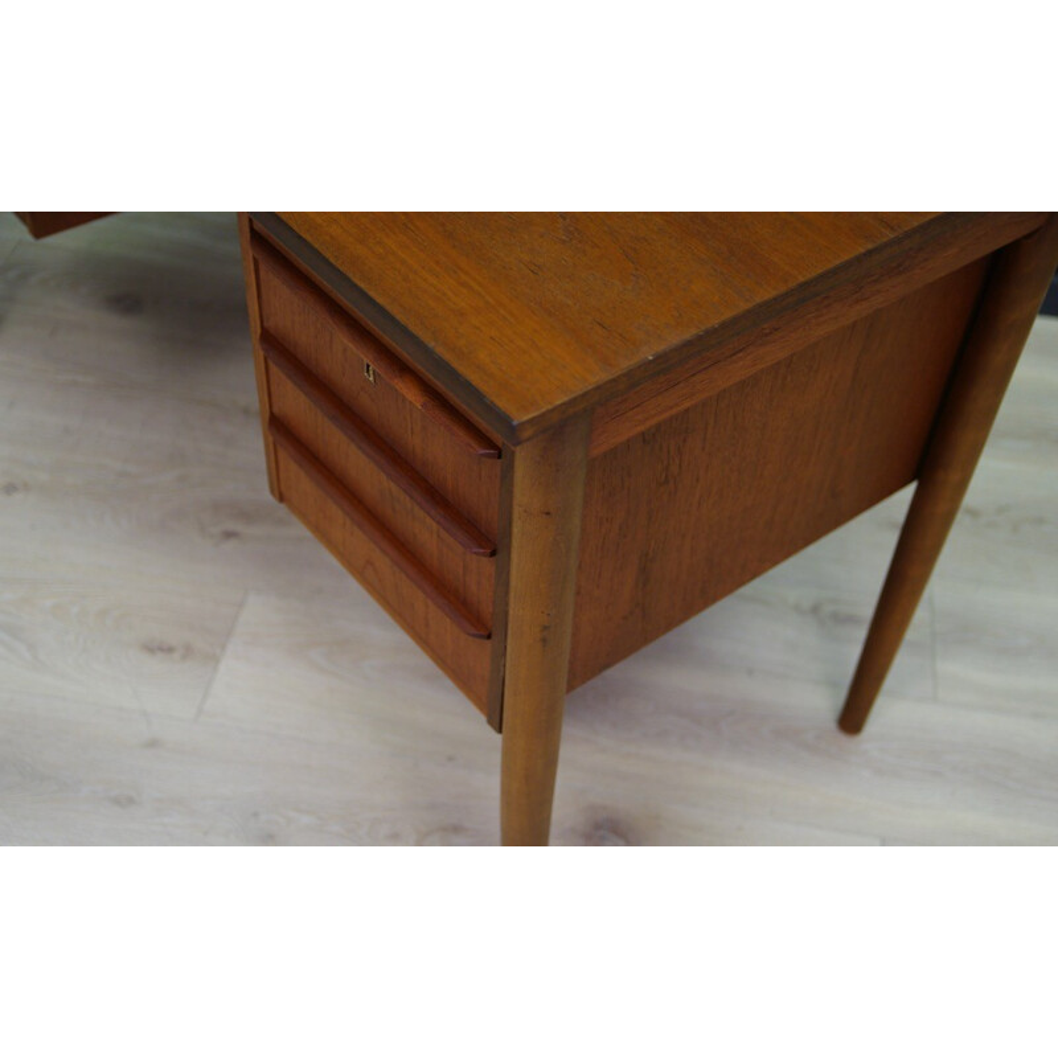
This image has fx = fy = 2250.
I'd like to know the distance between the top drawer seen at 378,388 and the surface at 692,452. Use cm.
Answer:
~28.5 centimetres
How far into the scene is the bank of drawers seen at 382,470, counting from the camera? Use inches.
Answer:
~79.6 inches
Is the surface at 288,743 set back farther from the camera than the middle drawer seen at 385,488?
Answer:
yes
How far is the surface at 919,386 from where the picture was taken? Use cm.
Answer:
~219.8 centimetres
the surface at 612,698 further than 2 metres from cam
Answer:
yes
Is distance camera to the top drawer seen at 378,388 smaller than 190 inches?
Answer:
yes
